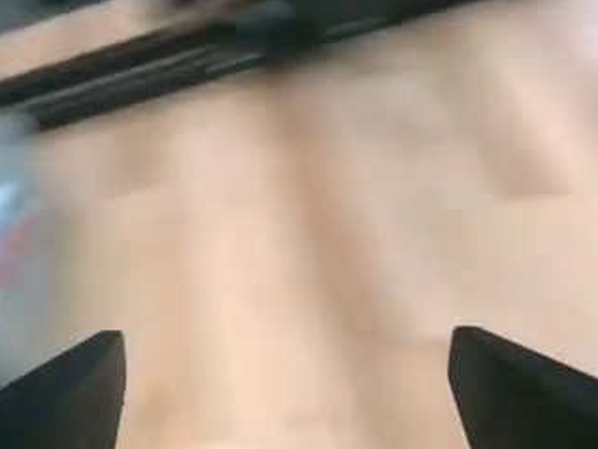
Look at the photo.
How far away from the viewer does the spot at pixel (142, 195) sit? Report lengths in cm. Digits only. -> 46.8
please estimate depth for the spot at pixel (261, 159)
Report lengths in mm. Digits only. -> 469
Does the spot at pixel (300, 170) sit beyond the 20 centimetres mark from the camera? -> Yep.
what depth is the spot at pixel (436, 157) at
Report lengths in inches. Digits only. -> 17.4
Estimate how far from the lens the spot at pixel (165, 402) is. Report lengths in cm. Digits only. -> 36.0
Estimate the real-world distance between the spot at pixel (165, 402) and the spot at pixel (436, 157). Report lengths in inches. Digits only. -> 9.8
